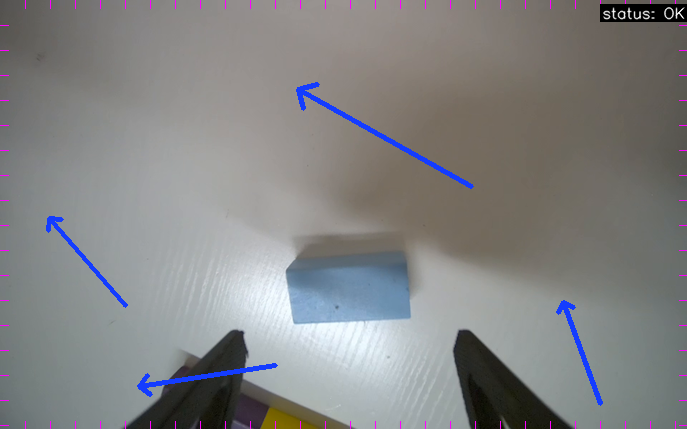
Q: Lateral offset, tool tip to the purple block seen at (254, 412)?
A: 5.6cm to the left
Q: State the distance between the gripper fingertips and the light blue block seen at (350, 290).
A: 3.0cm
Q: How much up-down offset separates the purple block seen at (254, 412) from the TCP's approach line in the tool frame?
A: 7.8cm down
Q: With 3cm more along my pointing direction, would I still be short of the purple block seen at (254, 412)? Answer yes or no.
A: No
